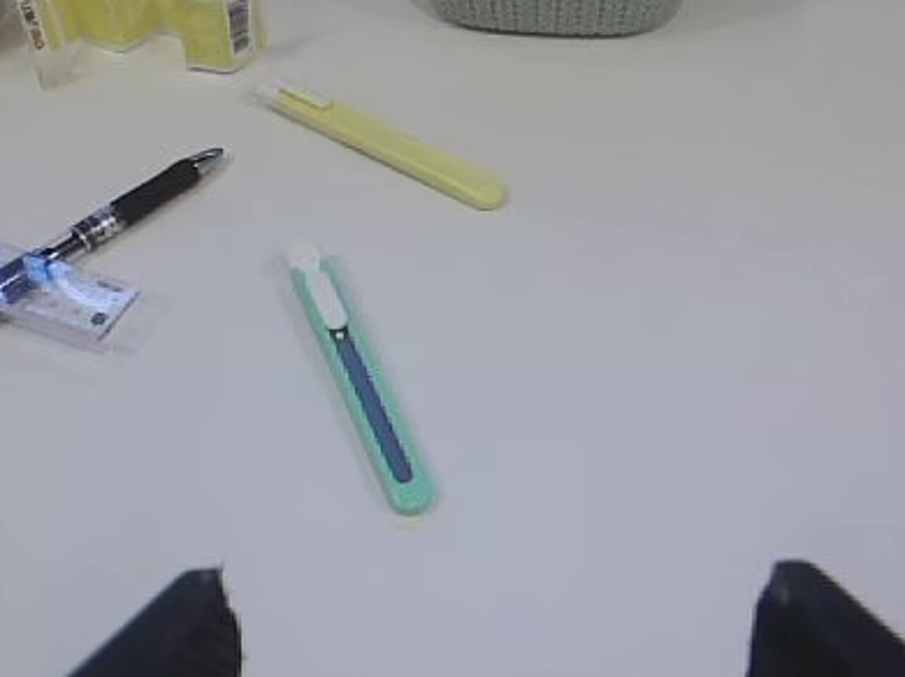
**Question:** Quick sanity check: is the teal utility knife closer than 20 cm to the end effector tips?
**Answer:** No.

